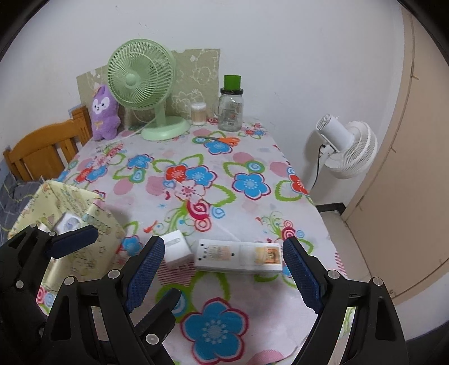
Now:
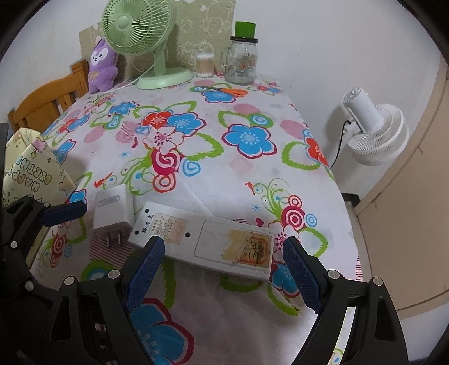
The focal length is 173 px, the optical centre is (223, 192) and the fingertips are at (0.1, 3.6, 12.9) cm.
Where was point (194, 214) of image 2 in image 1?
[231, 242]
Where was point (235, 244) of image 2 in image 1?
[260, 254]
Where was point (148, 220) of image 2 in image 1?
[205, 250]
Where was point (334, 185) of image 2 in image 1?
[313, 208]
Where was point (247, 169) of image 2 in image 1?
[254, 208]
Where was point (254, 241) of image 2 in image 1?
[270, 251]
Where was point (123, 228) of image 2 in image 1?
[190, 257]
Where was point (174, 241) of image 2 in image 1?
[226, 259]
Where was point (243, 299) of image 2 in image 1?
[270, 285]
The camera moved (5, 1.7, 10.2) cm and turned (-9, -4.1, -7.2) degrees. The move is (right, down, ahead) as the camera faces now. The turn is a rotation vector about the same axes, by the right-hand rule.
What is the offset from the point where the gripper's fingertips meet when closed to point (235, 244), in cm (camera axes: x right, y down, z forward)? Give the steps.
Match in image 1: (260, 254)
Lens distortion: too large to triangulate
Depth ~ 13.1 cm
Right of the camera = (x - centre x) * depth / focal length = (235 - 223) * 13.1 / 173 = 0.9 cm
Down from the camera = (y - centre y) * depth / focal length = (244 - 192) * 13.1 / 173 = 3.9 cm
Offset = (right, down, depth) - fingertips = (0.9, 3.9, 13.1) - (0.1, 3.6, 12.9) = (0.8, 0.3, 0.2) cm
Is that point where the fingertips would close? yes
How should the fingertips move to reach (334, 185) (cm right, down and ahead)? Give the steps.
Match in image 1: (313, 208)
Lens distortion: too large to triangulate
Depth ~ 20.5 cm
Right of the camera ~ 15.5 cm
Down from the camera ~ -1.0 cm
Offset = (right, down, depth) - fingertips = (15.5, -1.0, 20.5) - (0.1, 3.6, 12.9) = (15.4, -4.6, 7.6) cm
Is that point where the fingertips would close? no
